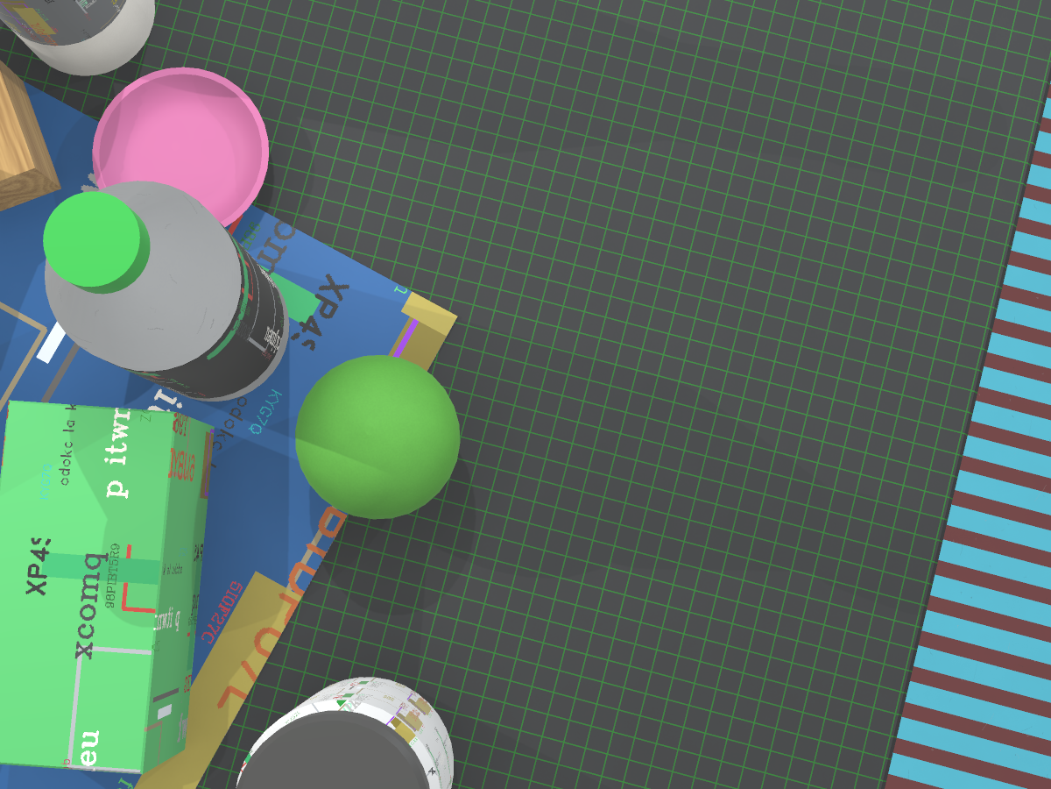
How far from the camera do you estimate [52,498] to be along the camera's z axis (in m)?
0.569

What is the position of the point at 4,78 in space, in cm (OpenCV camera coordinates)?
(-21.7, -13.2, 62.6)

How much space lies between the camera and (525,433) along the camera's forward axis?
0.645 m

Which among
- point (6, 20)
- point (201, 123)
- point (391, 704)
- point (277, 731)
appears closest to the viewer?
point (277, 731)

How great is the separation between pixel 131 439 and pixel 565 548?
0.613 feet

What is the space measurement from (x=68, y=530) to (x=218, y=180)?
0.171 meters

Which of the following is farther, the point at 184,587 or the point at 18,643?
the point at 184,587

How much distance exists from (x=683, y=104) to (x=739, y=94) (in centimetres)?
2.5

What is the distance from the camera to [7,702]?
1.841 feet

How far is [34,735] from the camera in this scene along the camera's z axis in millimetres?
560

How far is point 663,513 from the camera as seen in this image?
642 mm

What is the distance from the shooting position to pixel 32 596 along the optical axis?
0.565 meters

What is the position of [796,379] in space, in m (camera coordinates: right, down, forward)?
(0.117, -0.007, 0.648)

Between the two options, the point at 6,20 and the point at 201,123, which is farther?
the point at 201,123

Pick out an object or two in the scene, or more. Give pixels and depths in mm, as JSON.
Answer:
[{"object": "bowl", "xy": [185, 139], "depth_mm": 653}, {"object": "ball", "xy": [377, 437], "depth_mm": 577}]

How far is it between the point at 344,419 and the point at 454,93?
0.168 m

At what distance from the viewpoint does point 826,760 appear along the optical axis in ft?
2.071

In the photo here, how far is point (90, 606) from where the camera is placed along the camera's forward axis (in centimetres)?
56.5
